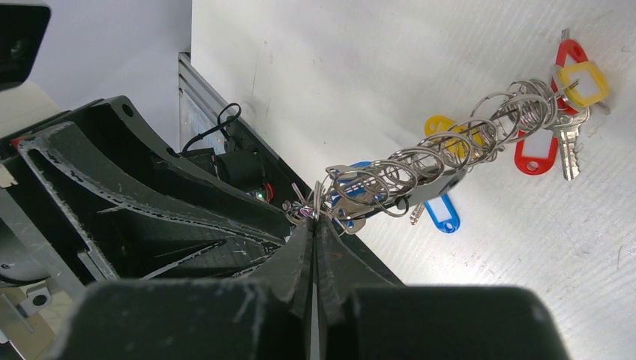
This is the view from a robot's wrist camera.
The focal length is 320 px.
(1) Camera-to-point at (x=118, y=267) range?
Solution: 15.0 centimetres
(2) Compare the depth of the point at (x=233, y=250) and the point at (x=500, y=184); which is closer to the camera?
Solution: The point at (x=233, y=250)
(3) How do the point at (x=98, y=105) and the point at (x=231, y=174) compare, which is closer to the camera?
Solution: The point at (x=98, y=105)
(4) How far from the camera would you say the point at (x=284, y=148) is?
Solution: 42.2 centimetres
